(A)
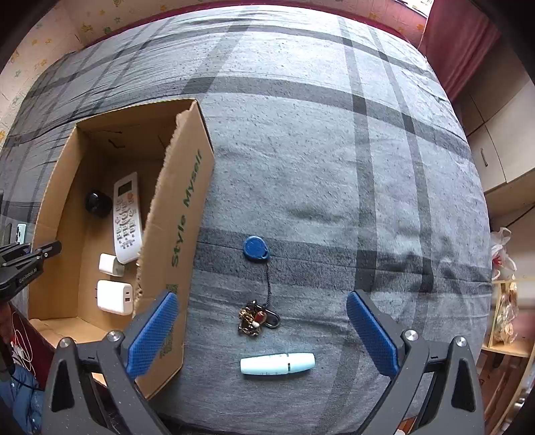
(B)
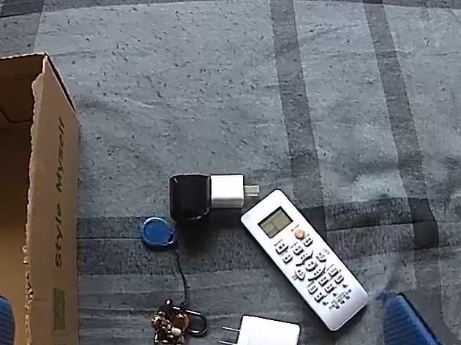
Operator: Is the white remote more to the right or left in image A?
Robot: left
